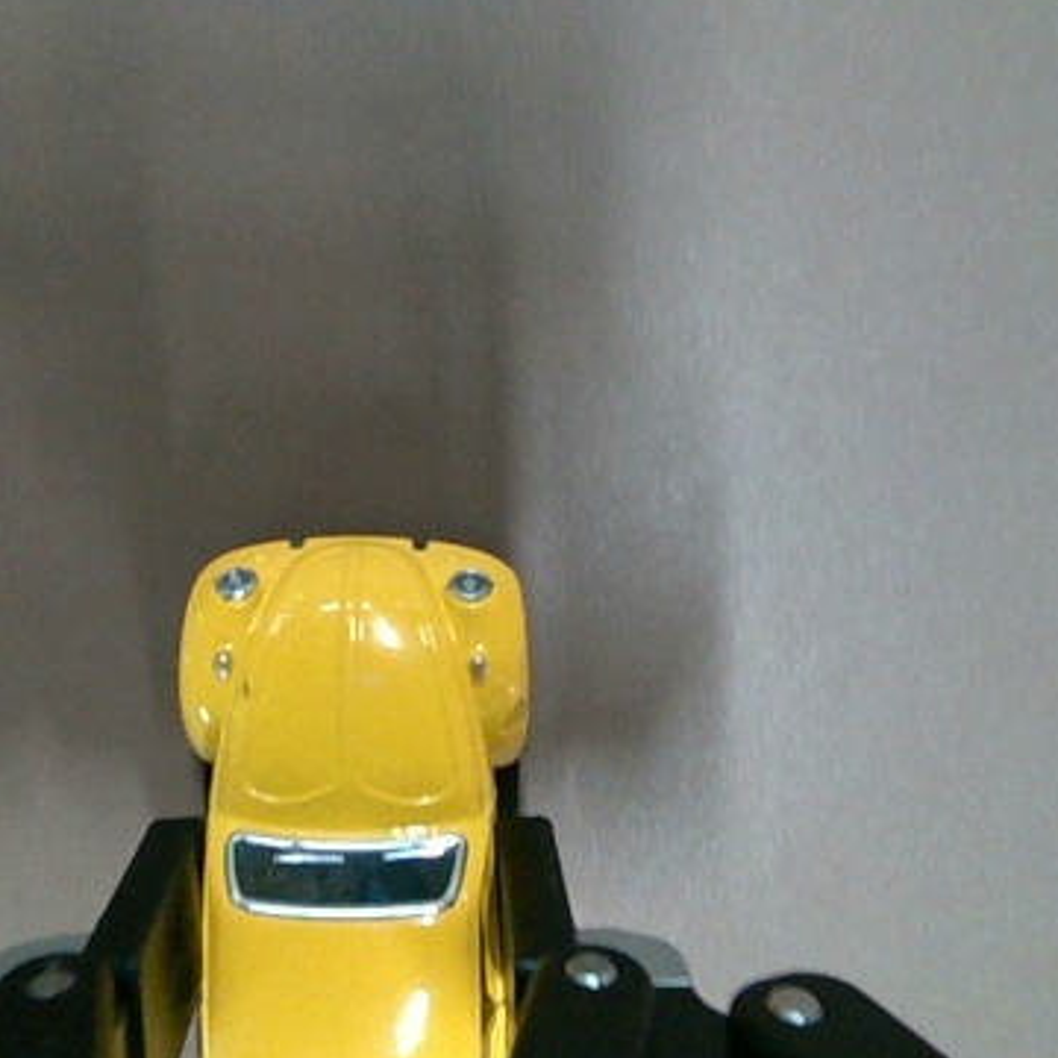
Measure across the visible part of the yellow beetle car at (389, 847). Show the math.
True size: about 3.3 cm
Endpoints: (207, 847), (492, 847)
Size in pixels = 492 - 207 = 285 px
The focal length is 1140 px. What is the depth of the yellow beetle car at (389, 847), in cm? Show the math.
Distance = focal length * true size / size in pixels = 1140 * 3.3 / 285 = 13.2 cm
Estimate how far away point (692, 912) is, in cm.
16.4
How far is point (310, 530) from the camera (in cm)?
16.2
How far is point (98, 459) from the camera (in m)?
0.16
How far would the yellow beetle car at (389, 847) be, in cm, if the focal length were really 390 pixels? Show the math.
Distance = focal length * true size / size in pixels = 390 * 3.3 / 285 = 4.5 cm
